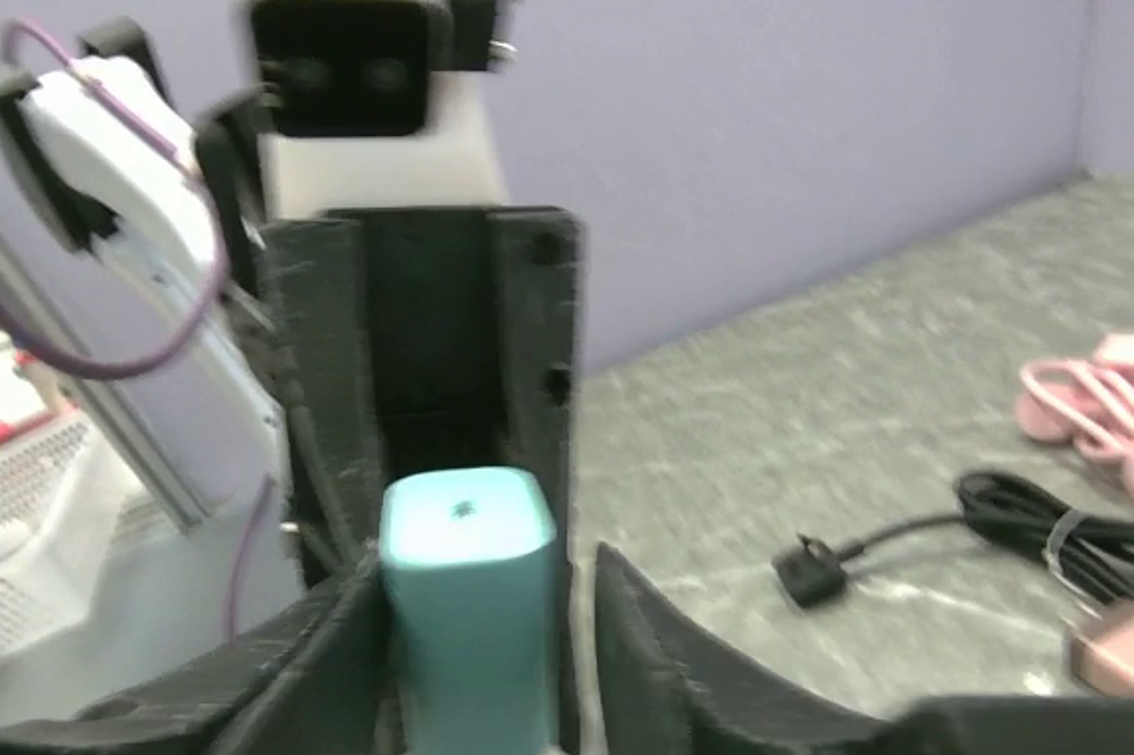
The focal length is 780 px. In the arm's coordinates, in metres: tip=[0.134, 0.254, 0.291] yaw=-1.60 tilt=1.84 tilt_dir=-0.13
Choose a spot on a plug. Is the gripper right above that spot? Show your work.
Plug: at (814, 574)
Going straight down, the gripper lands at: (488, 566)
Offset right in the image ≈ 0.092 m
Offset up in the image ≈ 0.240 m
Image right, in the arm's axes = (cos(yaw), sin(yaw)) = (cos(-1.60), sin(-1.60)) = (-0.029, -1.000)
Image up, in the arm's axes = (-sin(yaw), cos(yaw)) = (1.000, -0.029)
Move = offset right · image right + offset up · image up = 0.092 · (-0.029, -1.000) + 0.240 · (1.000, -0.029) = (0.237, -0.099) m
Goal = tip + move = (0.134, 0.254) + (0.237, -0.099) = (0.371, 0.155) m
Distance to move = √(0.237² + (-0.099)²) = 0.257 m
Lined up (within 0.02 m)? 0.257 ≥ 0.02, so no
